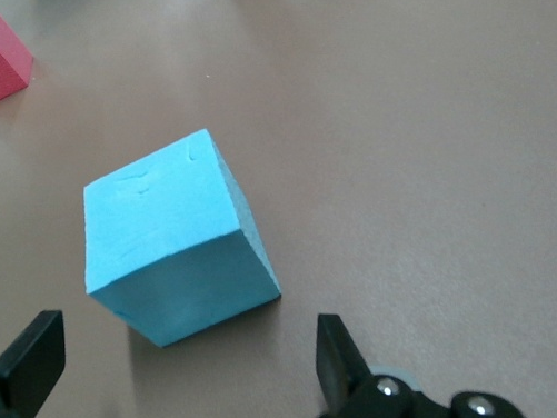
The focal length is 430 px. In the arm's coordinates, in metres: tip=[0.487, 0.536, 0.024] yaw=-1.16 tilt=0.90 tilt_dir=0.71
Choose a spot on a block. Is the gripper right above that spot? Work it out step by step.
Block: at (179, 264)
Spot straight below the gripper: (226, 352)
Error right in the image: about 0.001 m
Error up in the image: about 0.016 m
Image right, in the arm's axes = (cos(yaw), sin(yaw)) = (cos(-1.16), sin(-1.16)) = (0.399, -0.917)
Image up, in the arm's axes = (-sin(yaw), cos(yaw)) = (0.917, 0.399)
Move = error right * image right + error up * image up = 0.001 * (0.399, -0.917) + 0.016 * (0.917, 0.399) = (0.015, 0.005) m
New position = tip + move = (0.487, 0.536) + (0.015, 0.005) = (0.502, 0.541) m
Distance to move = sqrt(0.015^2 + 0.005^2) = 0.016 m
Lined up (within 0.02 m)? 0.016 < 0.02, so yes
